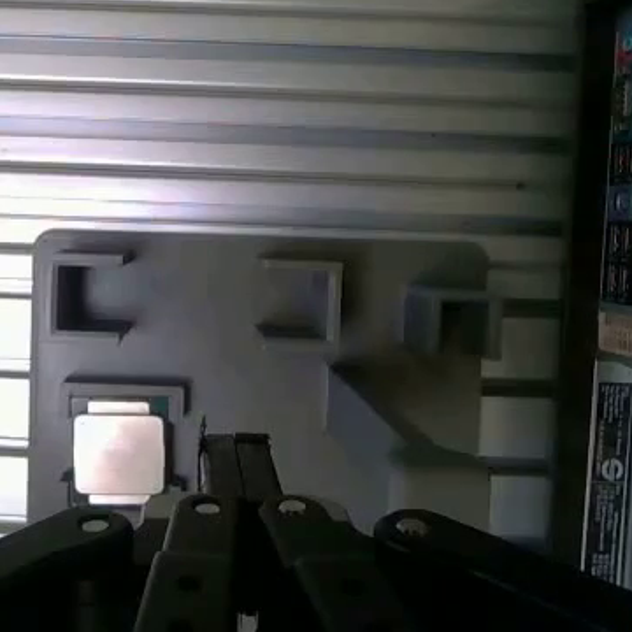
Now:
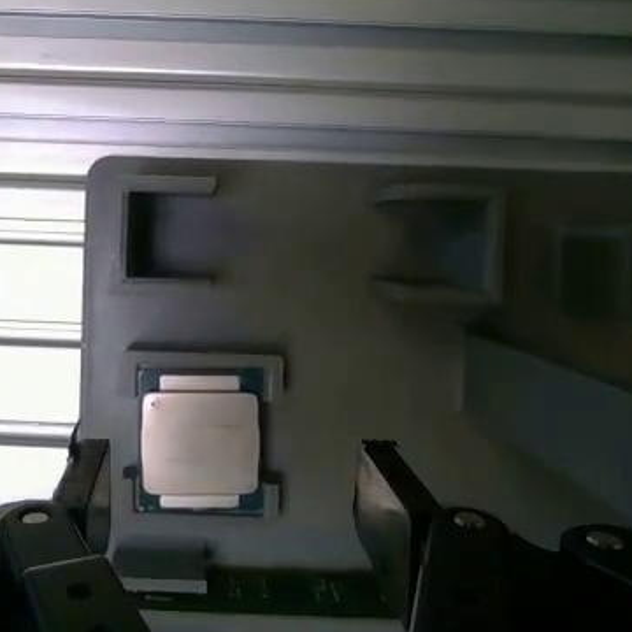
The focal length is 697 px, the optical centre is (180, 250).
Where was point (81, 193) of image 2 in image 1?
[30, 258]
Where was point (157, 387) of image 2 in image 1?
[85, 410]
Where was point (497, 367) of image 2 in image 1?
[344, 399]
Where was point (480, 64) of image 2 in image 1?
[346, 156]
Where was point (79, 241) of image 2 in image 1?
[29, 294]
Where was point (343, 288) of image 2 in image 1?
[235, 334]
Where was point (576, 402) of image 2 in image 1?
[369, 431]
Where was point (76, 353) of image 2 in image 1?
[26, 384]
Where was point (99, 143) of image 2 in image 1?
[46, 216]
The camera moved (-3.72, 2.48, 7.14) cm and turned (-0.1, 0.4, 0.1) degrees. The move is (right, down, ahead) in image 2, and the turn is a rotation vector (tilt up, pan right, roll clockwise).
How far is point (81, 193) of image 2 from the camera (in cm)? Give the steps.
Match in image 1: (30, 258)
Lens distortion: small
Without the rotation = (30, 258) rotated by (0.1, -0.4, -0.1) degrees = (25, 257)
Parallax in y = 257 - 193 = 64 px
Pixels from centre = 257 - 250 = 7 px
Depth = (focal length * move down - pixels from centre * move ahead) / parallax = (697 * 2.48 - 7 * 7.14) / 64 = (1728.56 - 49.98) / 64 = 1678.58 / 64 = 26.2 cm
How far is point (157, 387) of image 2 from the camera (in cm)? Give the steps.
Match in image 1: (85, 410)
Lens distortion: small
Without the rotation = (85, 410) rotated by (0.1, -0.4, -0.1) degrees = (80, 409)
Parallax in x = 80 - 157 = -77 px
Pixels from centre = 80 - 180 = -100 px
Depth = (focal length * move right - pixels from centre * move ahead) / parallax = (697 * (-3.72) - (-100) * 7.14) / (-77) = (-2592.84 - (-714)) / (-77) = -1878.84 / (-77) = 24.4 cm
